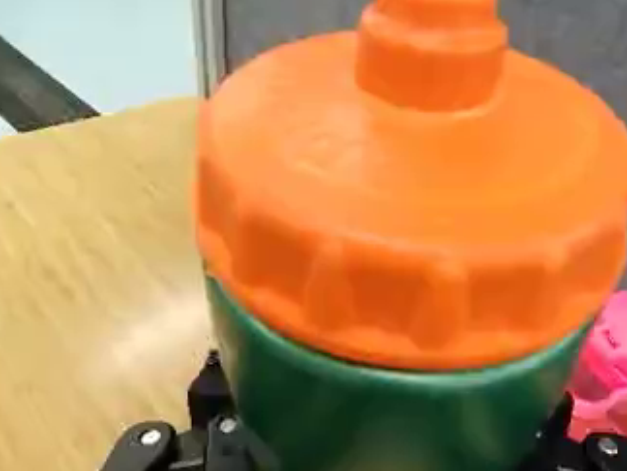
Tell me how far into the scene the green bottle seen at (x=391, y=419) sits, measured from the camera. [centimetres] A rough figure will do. 6
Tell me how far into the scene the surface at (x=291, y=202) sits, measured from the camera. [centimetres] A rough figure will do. 6
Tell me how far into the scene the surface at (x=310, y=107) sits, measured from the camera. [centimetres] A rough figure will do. 6
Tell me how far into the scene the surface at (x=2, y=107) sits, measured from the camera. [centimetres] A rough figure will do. 190
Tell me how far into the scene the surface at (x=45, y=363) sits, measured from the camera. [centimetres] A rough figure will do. 36
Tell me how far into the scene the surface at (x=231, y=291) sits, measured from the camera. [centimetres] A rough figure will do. 6
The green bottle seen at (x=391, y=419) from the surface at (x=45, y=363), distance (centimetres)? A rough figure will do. 37
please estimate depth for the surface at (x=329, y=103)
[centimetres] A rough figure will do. 6
